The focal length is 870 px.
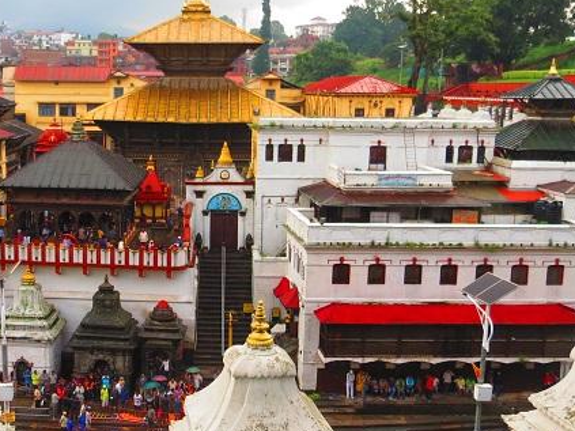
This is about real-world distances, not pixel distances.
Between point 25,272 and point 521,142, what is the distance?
19.1 meters

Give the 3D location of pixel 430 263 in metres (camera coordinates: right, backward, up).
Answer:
(4.31, -26.72, -1.44)

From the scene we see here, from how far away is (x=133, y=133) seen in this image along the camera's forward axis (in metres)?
38.9

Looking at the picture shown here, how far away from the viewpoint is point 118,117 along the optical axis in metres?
38.5

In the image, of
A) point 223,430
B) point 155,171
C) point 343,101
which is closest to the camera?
point 223,430

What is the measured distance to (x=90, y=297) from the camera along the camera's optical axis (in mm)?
28923

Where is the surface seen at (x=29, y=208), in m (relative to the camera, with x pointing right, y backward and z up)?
(-9.06, -30.25, 0.24)

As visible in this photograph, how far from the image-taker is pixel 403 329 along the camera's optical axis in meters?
25.9

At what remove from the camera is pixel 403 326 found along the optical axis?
25874 mm

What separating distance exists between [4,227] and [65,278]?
4.68 m

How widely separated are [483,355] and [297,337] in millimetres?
11336

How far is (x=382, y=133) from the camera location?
32203 millimetres

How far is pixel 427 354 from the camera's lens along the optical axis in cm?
2611

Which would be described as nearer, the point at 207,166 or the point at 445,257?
the point at 445,257

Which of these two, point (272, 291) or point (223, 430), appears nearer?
point (223, 430)

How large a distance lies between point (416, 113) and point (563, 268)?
32265 mm

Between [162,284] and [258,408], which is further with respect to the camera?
[162,284]

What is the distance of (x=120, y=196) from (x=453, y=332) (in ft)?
39.9

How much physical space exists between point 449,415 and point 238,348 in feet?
52.6

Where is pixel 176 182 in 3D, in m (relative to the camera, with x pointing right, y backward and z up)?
(-4.95, -38.58, 1.45)

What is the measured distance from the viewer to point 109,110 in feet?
128

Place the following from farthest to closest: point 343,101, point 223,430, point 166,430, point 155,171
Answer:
1. point 343,101
2. point 155,171
3. point 166,430
4. point 223,430

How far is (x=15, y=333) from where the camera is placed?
2631cm
